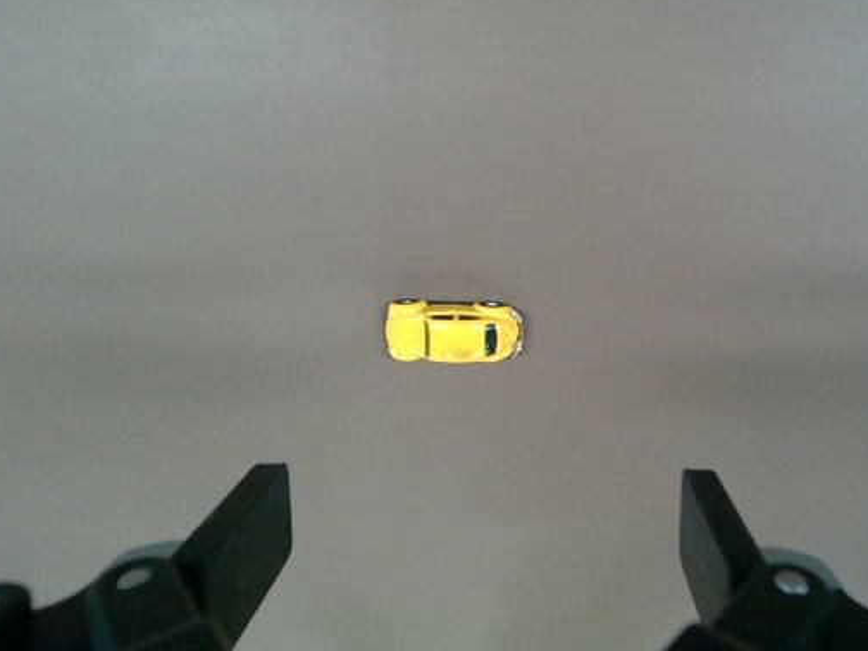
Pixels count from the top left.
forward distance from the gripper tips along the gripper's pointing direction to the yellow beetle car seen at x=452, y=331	34.7 cm
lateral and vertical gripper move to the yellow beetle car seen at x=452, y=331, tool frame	4.9 cm left, then 5.1 cm down
